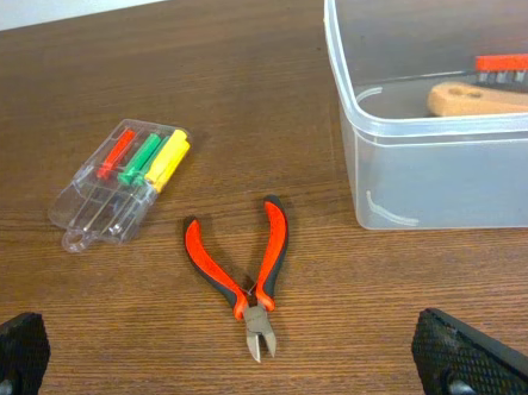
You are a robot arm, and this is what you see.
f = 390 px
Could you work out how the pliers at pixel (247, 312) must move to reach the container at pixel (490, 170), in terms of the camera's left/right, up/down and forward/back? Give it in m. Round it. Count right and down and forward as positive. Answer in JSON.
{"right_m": 0.12, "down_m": -0.08, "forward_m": -0.03}
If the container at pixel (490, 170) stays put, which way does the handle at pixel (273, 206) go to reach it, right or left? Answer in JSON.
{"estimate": "right"}
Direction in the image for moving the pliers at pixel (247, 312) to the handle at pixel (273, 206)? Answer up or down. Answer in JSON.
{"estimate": "up"}
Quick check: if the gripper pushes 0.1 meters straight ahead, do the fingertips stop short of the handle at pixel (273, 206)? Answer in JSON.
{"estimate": true}
